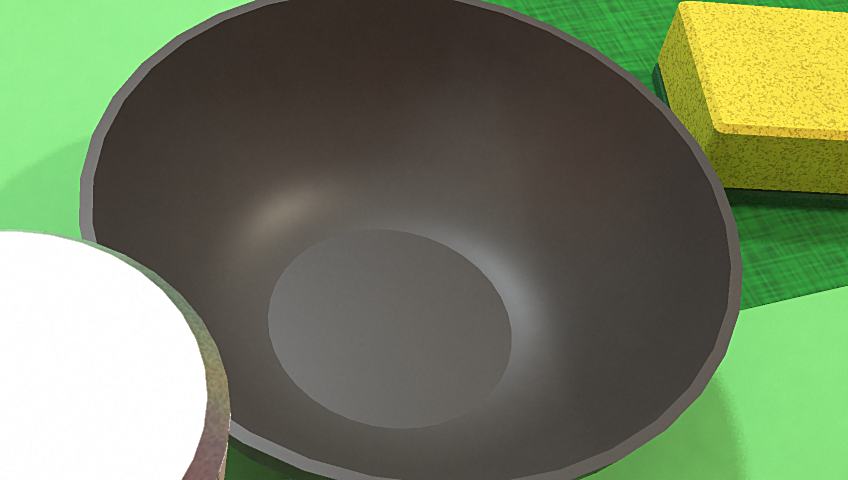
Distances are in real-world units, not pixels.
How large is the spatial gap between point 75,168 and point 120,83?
0.037 meters

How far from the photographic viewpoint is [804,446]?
1.223 feet

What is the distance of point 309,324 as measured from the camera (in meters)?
0.367

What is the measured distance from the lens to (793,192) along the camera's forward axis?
1.397ft

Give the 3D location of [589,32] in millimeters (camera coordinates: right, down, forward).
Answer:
(56, -70, 468)

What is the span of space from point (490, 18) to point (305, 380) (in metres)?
0.113

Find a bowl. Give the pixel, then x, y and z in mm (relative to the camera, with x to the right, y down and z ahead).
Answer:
[422,236], at (0, -1, 393)

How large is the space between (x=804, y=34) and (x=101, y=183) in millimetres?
227

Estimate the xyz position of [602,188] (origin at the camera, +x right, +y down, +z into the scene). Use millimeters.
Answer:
(49, -14, 383)

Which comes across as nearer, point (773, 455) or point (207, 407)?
point (207, 407)

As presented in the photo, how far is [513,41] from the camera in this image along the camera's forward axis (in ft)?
1.272

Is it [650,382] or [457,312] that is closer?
[650,382]

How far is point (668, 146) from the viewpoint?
1.208 ft

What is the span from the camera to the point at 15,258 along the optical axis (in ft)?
0.769

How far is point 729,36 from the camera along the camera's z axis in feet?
1.399

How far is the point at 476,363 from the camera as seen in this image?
0.368m

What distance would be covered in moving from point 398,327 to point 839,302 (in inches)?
5.28

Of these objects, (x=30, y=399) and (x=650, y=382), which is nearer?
(x=30, y=399)
